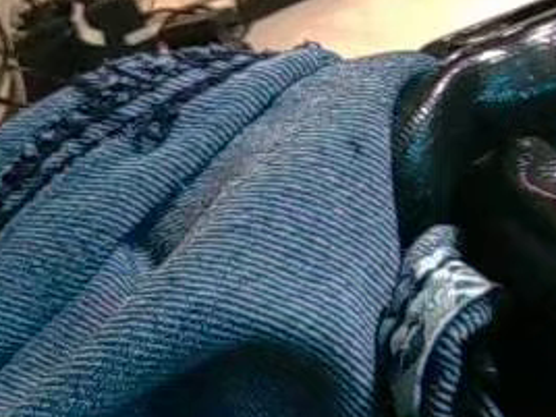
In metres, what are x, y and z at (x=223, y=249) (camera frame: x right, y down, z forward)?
(-0.005, 0.004, 0.076)

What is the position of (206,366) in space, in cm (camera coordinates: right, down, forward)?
(-0.6, 1.4, 7.5)

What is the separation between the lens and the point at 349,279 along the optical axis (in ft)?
0.258

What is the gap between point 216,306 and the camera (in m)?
0.073

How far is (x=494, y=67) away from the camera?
10.5cm

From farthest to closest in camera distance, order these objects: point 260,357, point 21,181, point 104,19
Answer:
point 104,19, point 21,181, point 260,357

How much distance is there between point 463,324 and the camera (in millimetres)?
78

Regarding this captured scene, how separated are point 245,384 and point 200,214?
17mm

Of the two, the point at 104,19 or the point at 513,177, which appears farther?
the point at 104,19

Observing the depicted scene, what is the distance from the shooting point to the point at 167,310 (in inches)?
2.88

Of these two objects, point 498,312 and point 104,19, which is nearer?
point 498,312

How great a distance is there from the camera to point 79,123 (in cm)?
10.6

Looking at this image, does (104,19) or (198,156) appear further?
(104,19)

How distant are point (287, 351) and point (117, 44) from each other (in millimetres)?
739

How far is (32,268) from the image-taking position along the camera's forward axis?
8.7cm

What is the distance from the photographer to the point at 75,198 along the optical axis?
0.303 feet

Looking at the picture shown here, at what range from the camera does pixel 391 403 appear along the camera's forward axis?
79 mm

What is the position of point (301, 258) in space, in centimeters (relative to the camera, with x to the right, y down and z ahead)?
(0.2, 0.4, 7.7)

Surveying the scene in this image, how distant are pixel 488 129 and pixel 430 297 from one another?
0.030 meters

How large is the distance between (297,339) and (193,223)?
0.017 meters

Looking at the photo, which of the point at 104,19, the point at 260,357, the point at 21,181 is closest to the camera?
the point at 260,357
